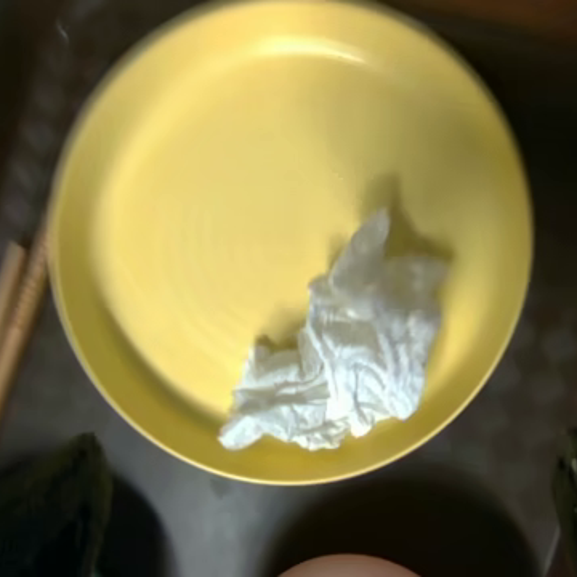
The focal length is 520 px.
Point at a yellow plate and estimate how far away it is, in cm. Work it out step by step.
Location: (290, 112)
Edge pixels: (50, 242), (531, 242)
Size in pixels = 531 - 50 = 481 px
Actual size ≈ 19.0 cm
Depth = focal length · actual size / size in pixels = 520 · 19.0 / 481 = 20.5 cm
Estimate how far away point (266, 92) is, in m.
0.21
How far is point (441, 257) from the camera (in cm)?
20.5
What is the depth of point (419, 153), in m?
0.20
